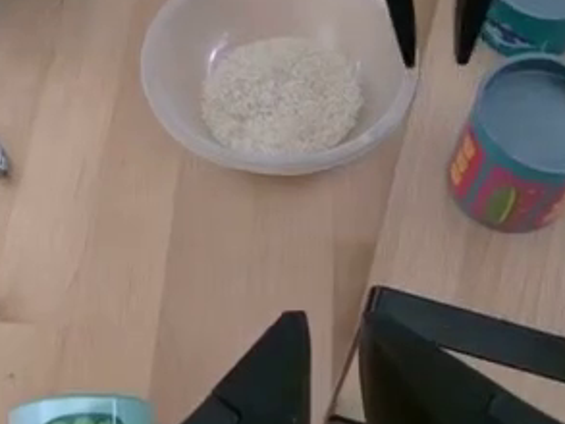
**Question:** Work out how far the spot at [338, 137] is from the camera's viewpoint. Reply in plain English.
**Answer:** Roughly 37.5 cm.

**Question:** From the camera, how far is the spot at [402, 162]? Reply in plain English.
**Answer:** The depth is 32.9 cm.

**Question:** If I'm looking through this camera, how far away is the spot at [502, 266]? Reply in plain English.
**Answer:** I'd say 30.0 cm.

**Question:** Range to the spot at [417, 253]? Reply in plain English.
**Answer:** It's 30.3 cm away.

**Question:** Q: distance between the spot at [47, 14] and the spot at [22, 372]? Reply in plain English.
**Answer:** It comes to 25.1 cm.

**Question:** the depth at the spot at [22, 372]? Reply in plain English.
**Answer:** It's about 31.7 cm away.

